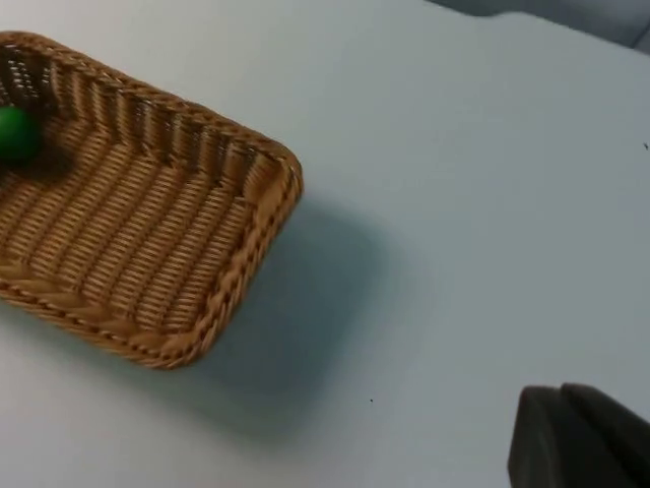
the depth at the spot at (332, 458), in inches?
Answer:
17.9 inches
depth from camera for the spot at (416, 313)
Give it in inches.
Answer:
19.9 inches
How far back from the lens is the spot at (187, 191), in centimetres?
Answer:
51.4 centimetres
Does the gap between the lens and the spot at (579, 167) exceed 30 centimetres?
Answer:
Yes
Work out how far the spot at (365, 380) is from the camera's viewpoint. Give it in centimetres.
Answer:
47.9 centimetres
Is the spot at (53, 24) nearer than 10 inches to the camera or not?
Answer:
No
